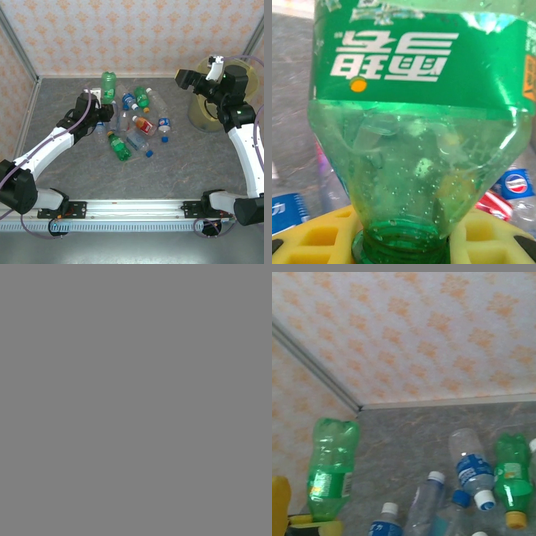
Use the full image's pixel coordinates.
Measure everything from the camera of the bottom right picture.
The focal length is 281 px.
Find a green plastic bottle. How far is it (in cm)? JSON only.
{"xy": [331, 466], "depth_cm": 35.9}
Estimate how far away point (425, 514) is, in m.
0.504
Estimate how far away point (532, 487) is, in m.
0.449
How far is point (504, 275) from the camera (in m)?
0.464
